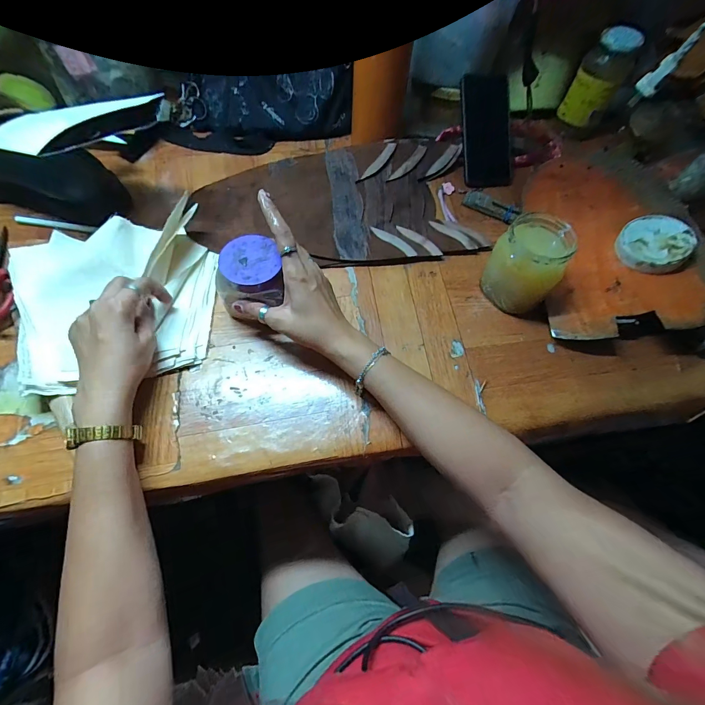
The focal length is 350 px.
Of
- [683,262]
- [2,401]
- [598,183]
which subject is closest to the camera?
[2,401]

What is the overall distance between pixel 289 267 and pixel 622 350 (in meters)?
0.419

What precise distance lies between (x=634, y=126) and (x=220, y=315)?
730mm

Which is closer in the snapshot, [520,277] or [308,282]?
[308,282]

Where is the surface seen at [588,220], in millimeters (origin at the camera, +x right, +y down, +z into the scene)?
(333, -186, 488)

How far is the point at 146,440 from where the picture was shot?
36.7 cm

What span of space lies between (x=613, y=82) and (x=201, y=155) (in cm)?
68.0

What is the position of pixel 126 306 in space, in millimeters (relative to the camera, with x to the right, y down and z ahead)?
(-223, -46, 342)

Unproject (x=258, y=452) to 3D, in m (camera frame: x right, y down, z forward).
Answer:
(-0.100, 0.107, 0.370)

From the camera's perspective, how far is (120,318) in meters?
0.336

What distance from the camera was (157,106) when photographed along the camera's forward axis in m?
0.391

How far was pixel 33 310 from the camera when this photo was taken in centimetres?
38.0

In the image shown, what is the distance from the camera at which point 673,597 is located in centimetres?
21.5

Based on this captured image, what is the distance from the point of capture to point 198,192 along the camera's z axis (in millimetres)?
523

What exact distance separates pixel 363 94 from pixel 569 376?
501 mm

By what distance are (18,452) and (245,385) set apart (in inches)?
9.27

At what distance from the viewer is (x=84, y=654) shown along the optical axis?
0.260 metres

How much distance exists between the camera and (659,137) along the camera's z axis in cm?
57.2

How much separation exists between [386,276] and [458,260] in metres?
0.107

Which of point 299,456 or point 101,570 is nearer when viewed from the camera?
point 101,570

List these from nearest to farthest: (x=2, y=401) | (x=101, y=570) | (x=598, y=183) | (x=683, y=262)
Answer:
(x=101, y=570) → (x=2, y=401) → (x=683, y=262) → (x=598, y=183)

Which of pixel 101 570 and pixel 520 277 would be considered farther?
pixel 520 277

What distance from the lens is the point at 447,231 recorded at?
20.21 inches
